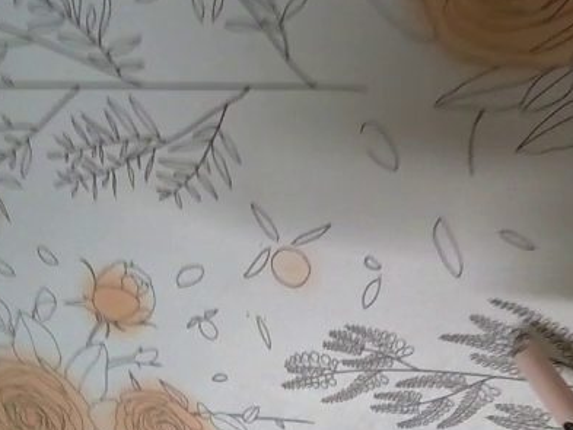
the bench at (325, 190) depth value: 11.9 centimetres
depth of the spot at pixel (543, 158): 10.2 centimetres
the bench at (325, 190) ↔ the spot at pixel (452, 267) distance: 3.1 centimetres
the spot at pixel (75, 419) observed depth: 16.5 centimetres
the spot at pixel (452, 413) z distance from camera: 12.3 centimetres
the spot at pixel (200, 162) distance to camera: 12.8 centimetres
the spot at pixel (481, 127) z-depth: 10.5 centimetres
